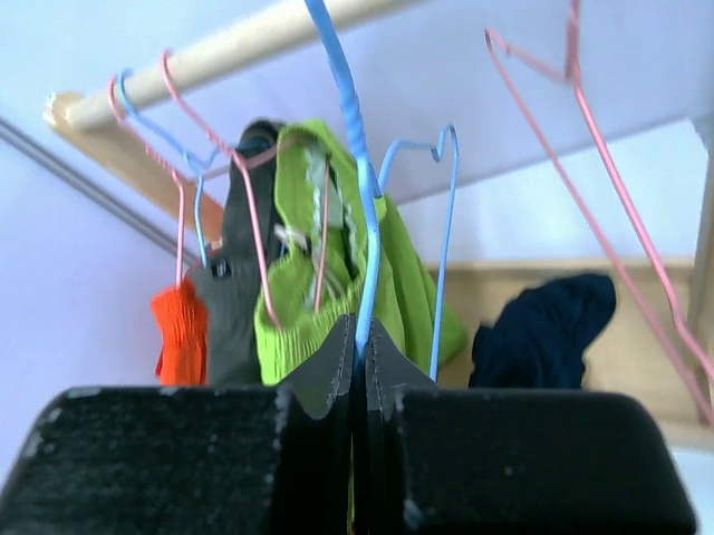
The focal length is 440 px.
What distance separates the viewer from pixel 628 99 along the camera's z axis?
0.706 metres

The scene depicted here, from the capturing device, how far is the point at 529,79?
0.679m

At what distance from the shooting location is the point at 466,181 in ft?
2.864

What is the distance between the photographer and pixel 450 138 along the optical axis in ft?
2.584

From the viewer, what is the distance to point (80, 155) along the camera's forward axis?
2.979 feet

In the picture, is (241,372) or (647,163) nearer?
(241,372)

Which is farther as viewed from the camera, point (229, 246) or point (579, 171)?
point (579, 171)

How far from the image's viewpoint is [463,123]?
754 mm

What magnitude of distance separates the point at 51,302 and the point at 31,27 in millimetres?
486

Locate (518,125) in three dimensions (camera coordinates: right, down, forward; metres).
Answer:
(0.276, -0.212, 0.753)

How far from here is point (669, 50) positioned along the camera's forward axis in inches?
24.90

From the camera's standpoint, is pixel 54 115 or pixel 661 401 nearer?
pixel 54 115

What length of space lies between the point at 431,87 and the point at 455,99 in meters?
0.048

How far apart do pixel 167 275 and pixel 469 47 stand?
87.3cm

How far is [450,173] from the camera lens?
2.849 ft

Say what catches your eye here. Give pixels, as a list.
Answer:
- empty pink hanger (611,167)
- bare blue hanger (373,241)

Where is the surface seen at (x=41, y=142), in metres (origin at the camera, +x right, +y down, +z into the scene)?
(-0.658, -0.215, 0.896)

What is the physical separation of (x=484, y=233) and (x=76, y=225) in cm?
84.2
